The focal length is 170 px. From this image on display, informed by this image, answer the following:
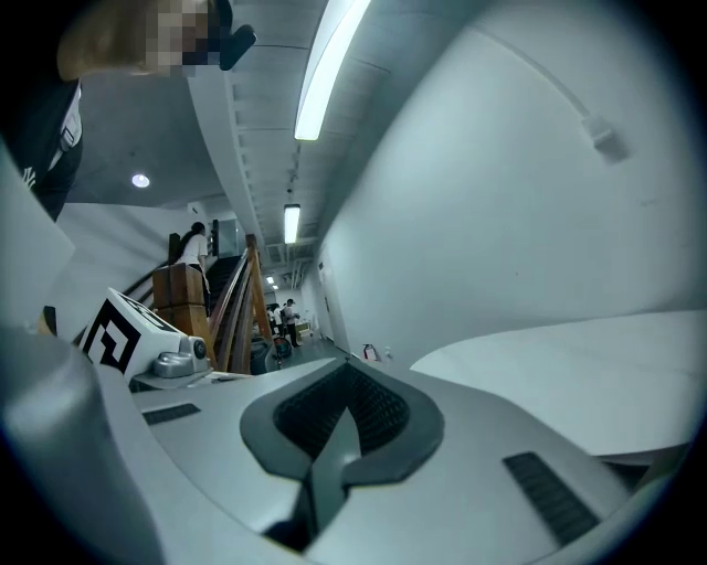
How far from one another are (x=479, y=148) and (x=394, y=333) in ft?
4.22

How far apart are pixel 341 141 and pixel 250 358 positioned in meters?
2.33

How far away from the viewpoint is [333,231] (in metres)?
2.10

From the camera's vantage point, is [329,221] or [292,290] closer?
[329,221]

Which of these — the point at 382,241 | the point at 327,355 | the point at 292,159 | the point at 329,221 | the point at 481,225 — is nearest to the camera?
the point at 481,225

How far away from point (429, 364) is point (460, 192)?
2.331 feet

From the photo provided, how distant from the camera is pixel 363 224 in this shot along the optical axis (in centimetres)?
139.9

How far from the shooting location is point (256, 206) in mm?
2026

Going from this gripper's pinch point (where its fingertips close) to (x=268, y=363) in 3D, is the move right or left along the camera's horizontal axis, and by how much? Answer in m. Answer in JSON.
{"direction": "left", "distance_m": 0.895}

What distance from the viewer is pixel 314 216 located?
2566 millimetres

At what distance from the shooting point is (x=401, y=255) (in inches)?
41.76

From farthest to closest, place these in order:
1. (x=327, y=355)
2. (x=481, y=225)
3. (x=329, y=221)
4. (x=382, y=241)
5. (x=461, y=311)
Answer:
(x=327, y=355) > (x=329, y=221) > (x=382, y=241) > (x=461, y=311) > (x=481, y=225)

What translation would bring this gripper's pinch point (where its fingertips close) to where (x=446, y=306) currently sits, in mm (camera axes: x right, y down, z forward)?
(508, 75, 706)

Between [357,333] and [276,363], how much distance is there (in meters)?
1.07

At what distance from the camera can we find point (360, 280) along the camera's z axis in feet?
5.50

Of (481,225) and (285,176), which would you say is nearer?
(481,225)

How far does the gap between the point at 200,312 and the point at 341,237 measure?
1.56 metres

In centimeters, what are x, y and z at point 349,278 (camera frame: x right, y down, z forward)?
(-3.1, -4.0, 189.5)

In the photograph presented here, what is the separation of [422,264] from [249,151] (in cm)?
187.8

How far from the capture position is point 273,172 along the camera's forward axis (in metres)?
1.59

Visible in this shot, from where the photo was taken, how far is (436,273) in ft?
2.74

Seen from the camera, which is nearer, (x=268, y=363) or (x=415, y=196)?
(x=415, y=196)

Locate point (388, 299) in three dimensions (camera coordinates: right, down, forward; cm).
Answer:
(28.6, 13.9, 130.6)

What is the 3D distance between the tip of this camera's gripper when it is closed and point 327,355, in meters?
2.98

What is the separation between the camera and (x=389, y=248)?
1160 mm

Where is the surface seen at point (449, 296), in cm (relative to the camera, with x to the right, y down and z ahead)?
(49.7, 7.3, 78.7)

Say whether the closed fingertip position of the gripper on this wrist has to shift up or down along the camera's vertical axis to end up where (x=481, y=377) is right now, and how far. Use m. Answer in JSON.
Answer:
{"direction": "down", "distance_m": 0.217}
